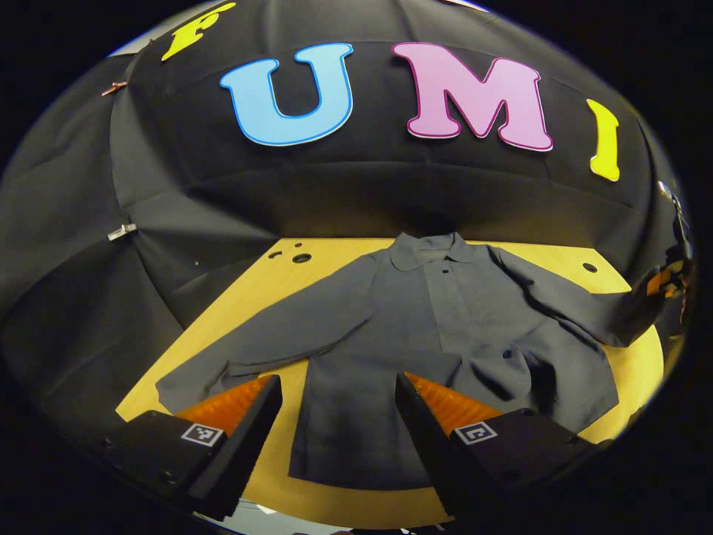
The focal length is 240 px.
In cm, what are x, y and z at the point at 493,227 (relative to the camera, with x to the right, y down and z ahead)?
(37.4, -12.6, 56.3)

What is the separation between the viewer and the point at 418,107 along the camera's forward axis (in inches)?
14.76

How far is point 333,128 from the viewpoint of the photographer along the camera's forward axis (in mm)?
447

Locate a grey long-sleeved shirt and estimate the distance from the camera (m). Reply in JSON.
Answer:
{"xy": [412, 334], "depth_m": 0.350}

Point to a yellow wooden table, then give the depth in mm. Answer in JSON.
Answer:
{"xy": [249, 296], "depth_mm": 489}

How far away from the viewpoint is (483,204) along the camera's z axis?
1.710ft

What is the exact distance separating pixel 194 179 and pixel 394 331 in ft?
2.49

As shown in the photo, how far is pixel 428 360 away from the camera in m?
0.29

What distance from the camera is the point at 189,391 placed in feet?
0.76

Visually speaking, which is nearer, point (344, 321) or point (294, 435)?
point (294, 435)

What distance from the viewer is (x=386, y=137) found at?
1.472 feet

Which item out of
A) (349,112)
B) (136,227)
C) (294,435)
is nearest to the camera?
(294,435)

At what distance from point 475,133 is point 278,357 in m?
0.61

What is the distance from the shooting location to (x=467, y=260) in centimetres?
53.9

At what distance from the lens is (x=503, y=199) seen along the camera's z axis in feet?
1.61

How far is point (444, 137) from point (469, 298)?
0.38m

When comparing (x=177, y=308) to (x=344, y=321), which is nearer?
(x=344, y=321)

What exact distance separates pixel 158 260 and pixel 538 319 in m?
1.00

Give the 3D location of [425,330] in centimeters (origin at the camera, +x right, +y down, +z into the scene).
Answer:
(11.1, 11.1, 35.2)
